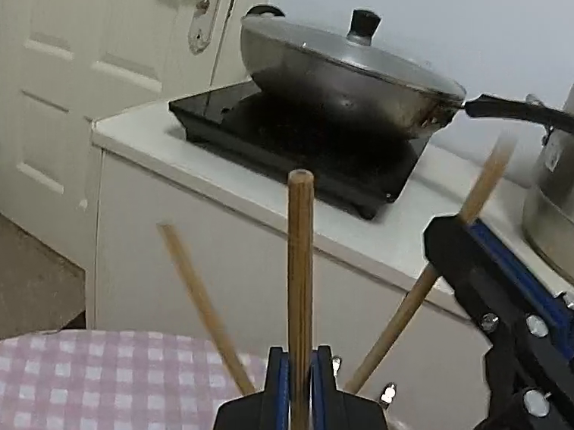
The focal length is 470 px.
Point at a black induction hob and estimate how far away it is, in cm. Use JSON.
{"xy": [296, 139], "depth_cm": 52.8}
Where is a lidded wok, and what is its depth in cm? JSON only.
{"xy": [340, 78], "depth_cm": 48.6}
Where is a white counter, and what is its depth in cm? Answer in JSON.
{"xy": [143, 131], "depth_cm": 52.3}
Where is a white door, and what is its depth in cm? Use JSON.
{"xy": [129, 2], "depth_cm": 94.2}
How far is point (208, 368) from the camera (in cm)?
35.3
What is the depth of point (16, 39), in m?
1.11
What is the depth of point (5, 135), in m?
1.28
